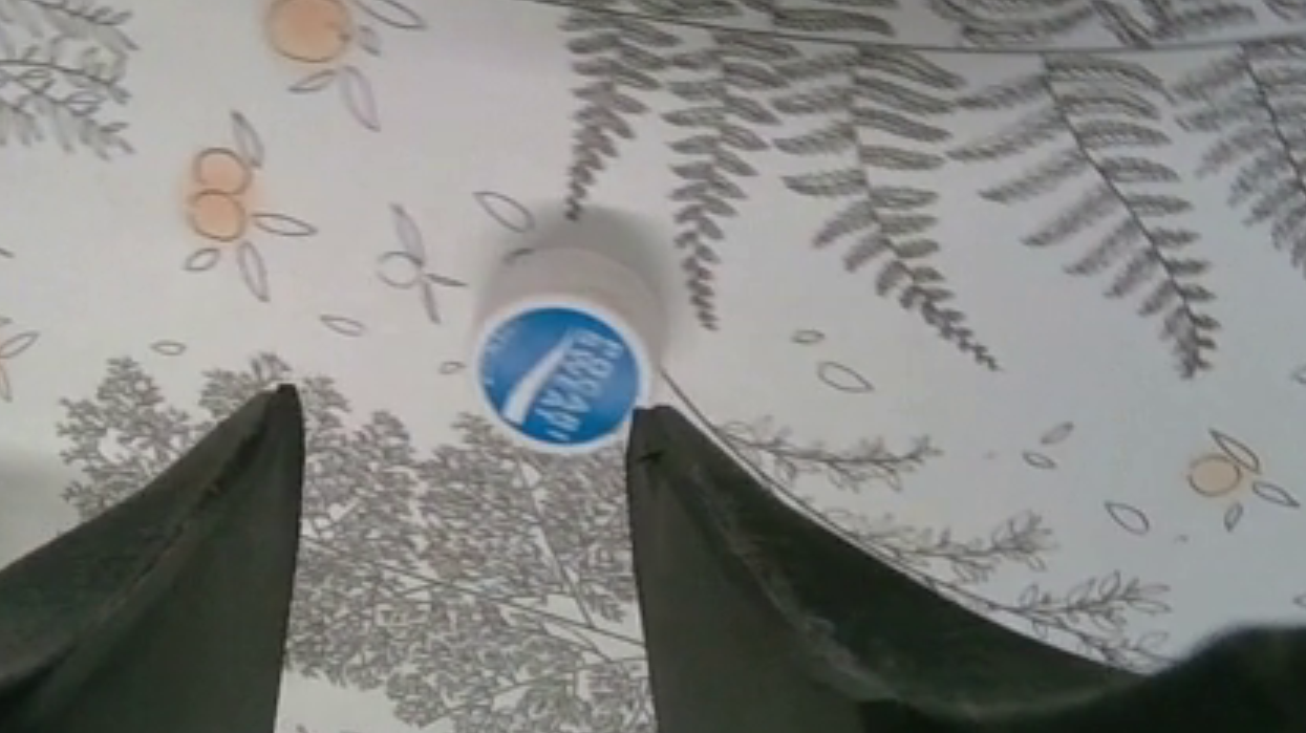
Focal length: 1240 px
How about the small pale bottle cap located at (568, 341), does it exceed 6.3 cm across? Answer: no
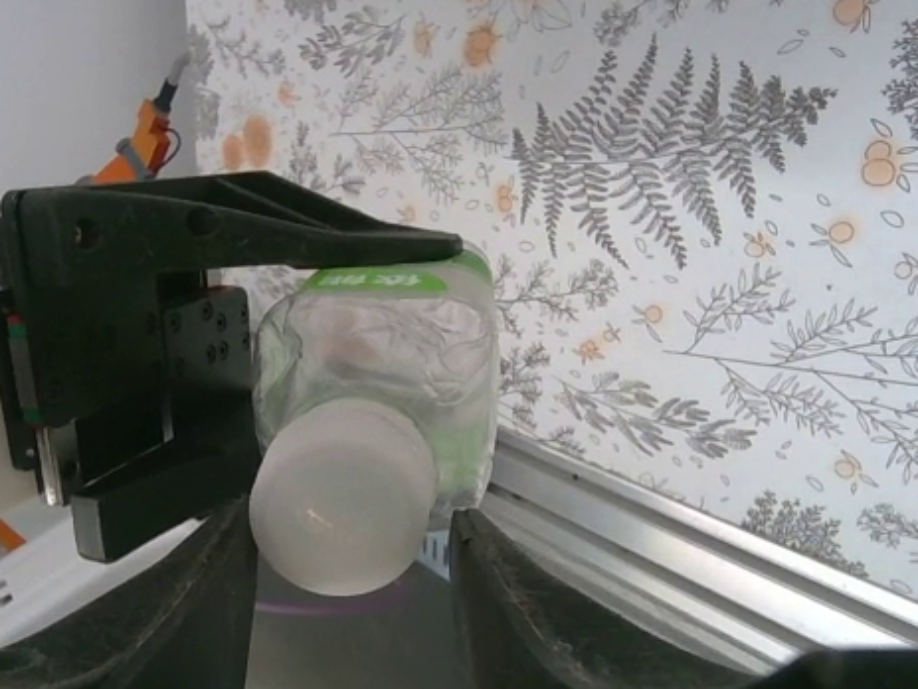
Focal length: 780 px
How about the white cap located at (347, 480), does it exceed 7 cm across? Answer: no
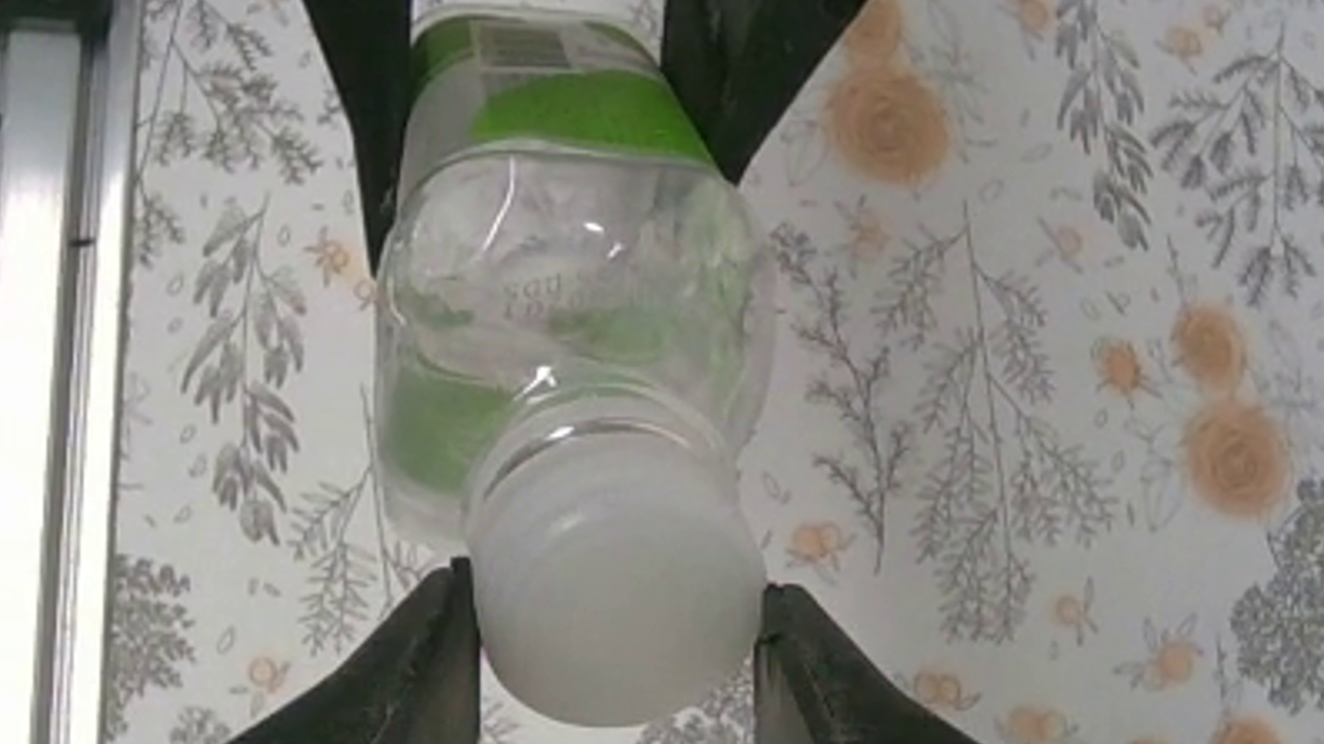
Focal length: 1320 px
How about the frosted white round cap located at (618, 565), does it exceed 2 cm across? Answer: yes
